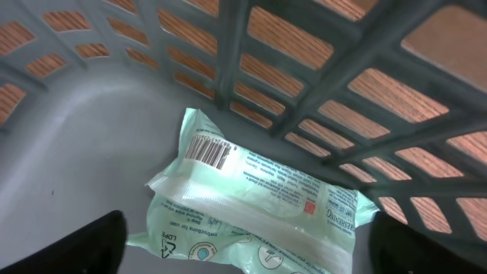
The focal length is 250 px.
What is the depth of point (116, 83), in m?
0.156
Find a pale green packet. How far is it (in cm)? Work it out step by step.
Position in the image: (301, 212)
Endpoints: (179, 152), (354, 242)
Size in the image = √((354 − 179)² + (242 − 152)²) = 197 px
Real size ≈ 10.2 cm
Distance = focal length × real size / size in the image = 250 × 10.2 / 197 = 12.9 cm
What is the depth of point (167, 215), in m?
0.119
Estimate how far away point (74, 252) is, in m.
0.069
